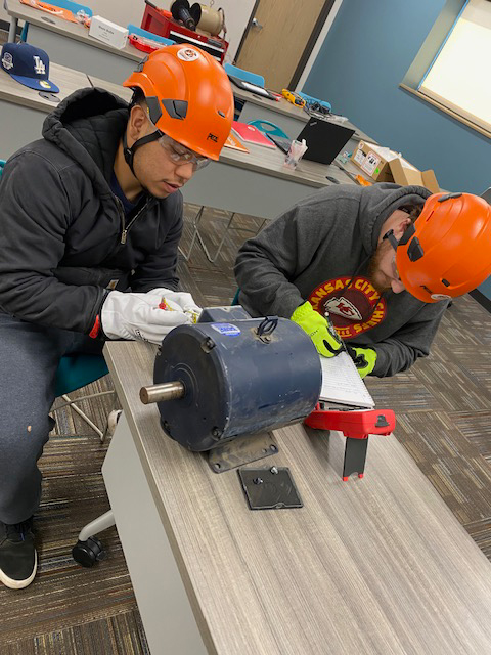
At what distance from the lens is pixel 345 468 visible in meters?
0.88

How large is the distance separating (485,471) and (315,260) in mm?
1757

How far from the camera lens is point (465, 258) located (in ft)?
3.11

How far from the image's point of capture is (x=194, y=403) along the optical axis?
0.71 metres

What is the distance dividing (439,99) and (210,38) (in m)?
2.86

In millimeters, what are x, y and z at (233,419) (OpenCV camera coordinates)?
(-18, 142, 679)

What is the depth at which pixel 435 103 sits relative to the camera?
4.62 metres

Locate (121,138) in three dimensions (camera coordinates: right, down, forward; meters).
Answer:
(-0.32, -0.49, 1.13)

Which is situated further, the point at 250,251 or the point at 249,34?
the point at 249,34

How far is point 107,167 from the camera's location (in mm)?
1114

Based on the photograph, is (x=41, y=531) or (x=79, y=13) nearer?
(x=41, y=531)

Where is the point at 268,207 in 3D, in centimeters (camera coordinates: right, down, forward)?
(13, -70, 253)

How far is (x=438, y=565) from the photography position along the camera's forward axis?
2.68 feet

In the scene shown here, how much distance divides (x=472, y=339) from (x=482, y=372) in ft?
1.56

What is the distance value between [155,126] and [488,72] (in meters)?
4.75

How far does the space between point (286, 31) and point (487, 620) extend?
21.4ft

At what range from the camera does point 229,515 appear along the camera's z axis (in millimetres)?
721

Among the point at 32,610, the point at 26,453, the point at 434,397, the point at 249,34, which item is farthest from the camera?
the point at 249,34

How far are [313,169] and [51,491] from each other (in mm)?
2217

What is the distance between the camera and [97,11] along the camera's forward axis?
467 cm

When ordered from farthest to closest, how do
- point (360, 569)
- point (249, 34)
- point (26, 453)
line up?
point (249, 34) > point (26, 453) > point (360, 569)

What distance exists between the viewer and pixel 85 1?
14.9 ft

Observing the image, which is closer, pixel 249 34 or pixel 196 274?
pixel 196 274
